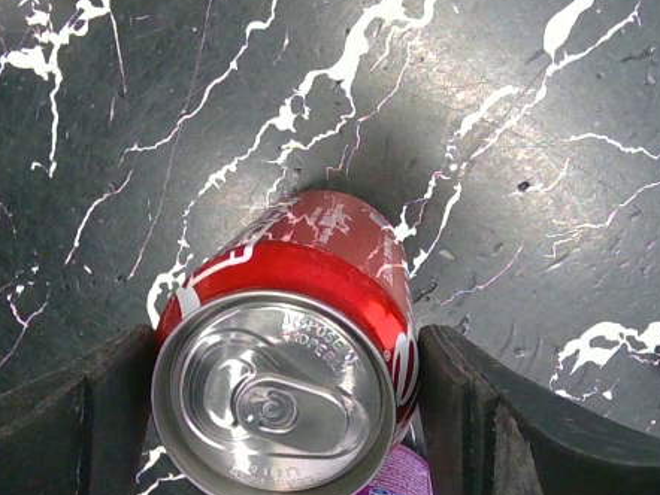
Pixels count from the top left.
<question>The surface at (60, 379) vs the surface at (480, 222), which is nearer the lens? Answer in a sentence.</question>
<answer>The surface at (60, 379) is nearer the lens.</answer>
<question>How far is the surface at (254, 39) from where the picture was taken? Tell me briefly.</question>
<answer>Roughly 23.0cm from the viewpoint.</answer>
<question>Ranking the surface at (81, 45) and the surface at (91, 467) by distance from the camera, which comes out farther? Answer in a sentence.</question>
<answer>The surface at (81, 45) is further.</answer>
